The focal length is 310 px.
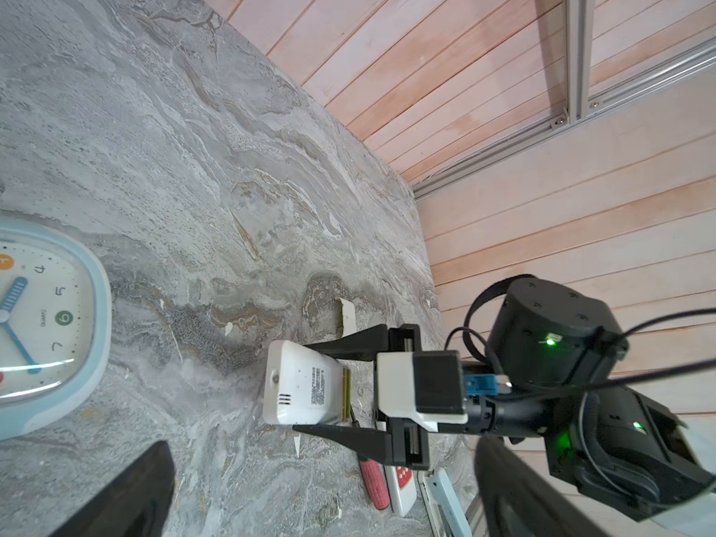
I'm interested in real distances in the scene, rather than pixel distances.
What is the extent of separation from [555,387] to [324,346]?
0.566 feet

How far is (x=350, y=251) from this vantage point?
19.52 inches

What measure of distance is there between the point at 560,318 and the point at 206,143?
1.105ft

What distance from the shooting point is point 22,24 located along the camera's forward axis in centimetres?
19.5

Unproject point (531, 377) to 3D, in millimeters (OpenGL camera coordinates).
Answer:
(122, -73, -235)

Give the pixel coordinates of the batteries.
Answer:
(347, 390)

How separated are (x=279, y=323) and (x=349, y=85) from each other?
439 mm

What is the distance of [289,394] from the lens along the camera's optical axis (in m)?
0.206

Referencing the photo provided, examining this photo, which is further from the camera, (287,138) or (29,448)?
(287,138)

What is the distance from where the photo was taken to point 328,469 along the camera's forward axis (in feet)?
1.077

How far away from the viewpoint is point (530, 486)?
0.245 feet

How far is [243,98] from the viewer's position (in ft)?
1.229

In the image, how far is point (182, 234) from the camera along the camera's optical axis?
256mm

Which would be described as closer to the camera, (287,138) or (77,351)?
(77,351)

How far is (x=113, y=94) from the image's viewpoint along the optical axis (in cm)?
23.6

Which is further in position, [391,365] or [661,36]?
[661,36]

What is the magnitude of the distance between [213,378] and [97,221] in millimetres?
142

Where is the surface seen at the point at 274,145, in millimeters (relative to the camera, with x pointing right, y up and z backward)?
(-113, 151, -401)
